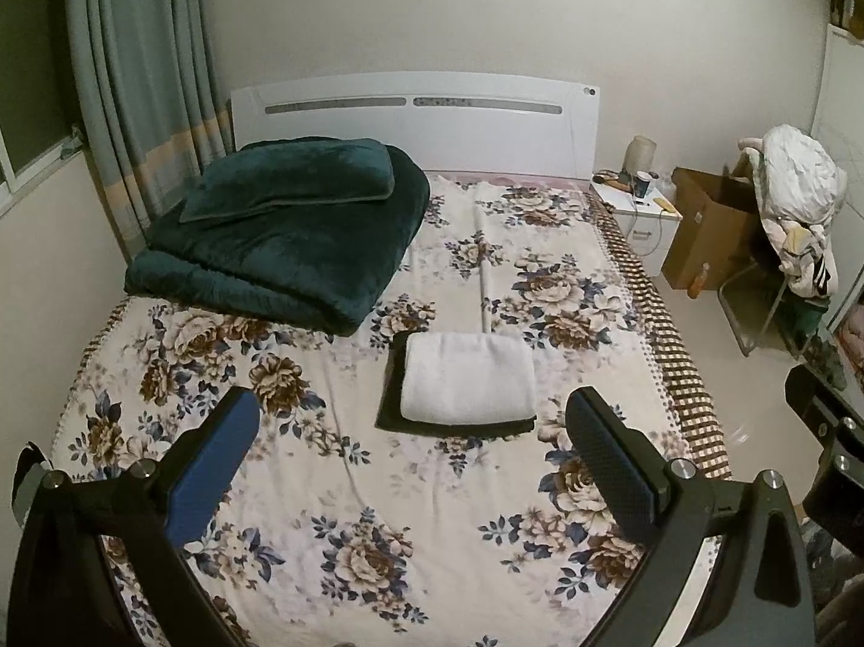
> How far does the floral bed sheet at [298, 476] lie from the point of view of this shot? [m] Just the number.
0.615
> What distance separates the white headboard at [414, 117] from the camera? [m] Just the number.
1.551
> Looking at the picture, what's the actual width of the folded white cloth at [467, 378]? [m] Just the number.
0.250
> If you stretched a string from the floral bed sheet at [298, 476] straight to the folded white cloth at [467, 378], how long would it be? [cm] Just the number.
37.7
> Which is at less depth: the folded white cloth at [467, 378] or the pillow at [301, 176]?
folded white cloth
